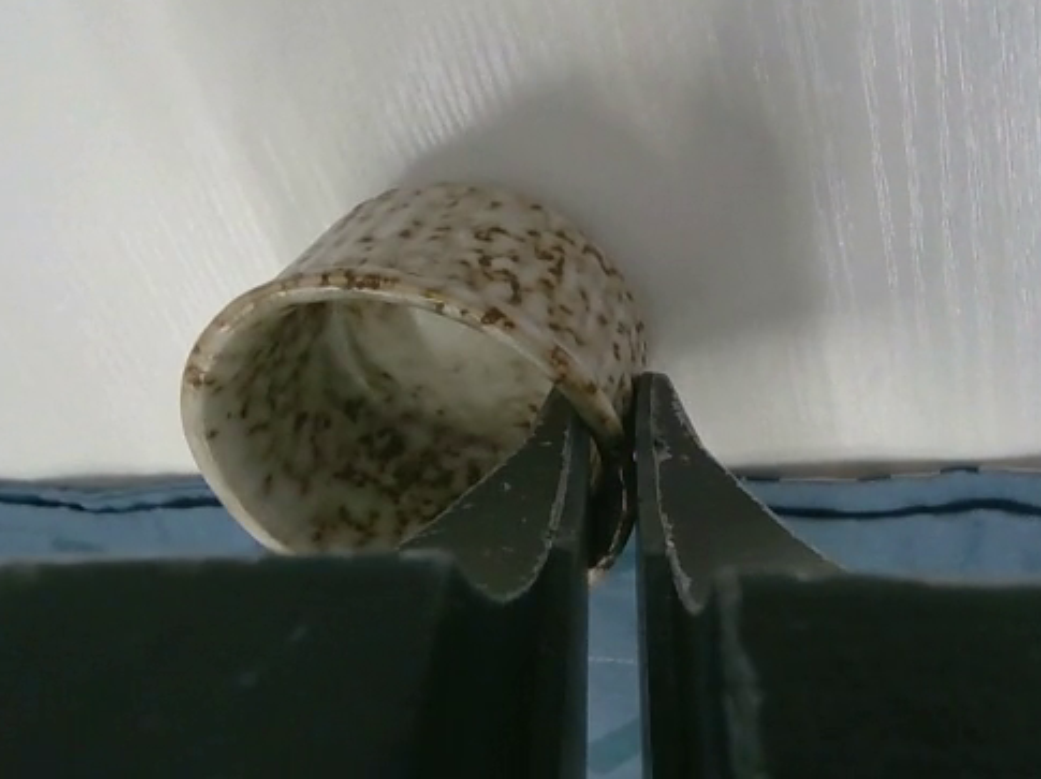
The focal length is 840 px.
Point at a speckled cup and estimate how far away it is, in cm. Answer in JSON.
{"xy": [361, 387], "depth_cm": 16.4}
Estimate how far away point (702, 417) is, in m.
0.162
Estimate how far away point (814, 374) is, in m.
0.150
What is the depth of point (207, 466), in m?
0.136
